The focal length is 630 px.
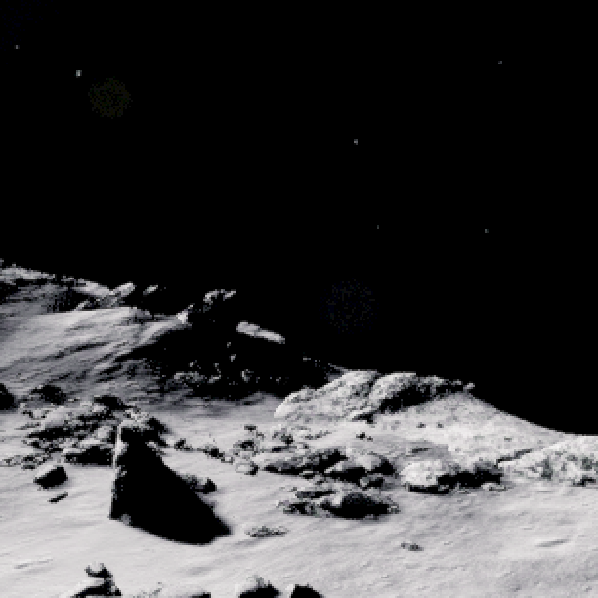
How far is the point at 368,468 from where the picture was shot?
2224 centimetres

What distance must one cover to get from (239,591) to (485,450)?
1332 centimetres

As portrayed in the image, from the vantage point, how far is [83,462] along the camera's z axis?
2377 centimetres

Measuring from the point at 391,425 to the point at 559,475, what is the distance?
8.23 metres

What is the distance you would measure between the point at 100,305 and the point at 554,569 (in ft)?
120

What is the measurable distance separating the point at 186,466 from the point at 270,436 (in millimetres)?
3695

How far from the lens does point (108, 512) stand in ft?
62.1

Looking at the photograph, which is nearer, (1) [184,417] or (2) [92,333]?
(1) [184,417]

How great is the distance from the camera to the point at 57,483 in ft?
71.8

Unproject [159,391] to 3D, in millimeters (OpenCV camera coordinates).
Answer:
(-7269, 4661, 32277)

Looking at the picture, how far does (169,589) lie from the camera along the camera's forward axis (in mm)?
13414

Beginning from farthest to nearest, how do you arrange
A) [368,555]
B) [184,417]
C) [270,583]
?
[184,417] → [368,555] → [270,583]

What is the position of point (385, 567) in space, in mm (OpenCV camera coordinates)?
(1699, 5671, 15136)

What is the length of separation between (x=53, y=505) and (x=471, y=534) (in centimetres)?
1216

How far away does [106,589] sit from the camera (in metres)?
14.0

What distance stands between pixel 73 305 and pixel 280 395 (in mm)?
20344

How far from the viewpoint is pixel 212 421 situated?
29810 mm

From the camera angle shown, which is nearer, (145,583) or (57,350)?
(145,583)

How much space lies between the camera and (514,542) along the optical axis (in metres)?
16.7

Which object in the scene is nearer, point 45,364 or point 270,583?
point 270,583

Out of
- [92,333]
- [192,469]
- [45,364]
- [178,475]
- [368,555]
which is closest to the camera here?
[368,555]

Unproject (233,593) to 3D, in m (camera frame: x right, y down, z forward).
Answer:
(-1.49, 5.95, 14.05)

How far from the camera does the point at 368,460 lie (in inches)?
892
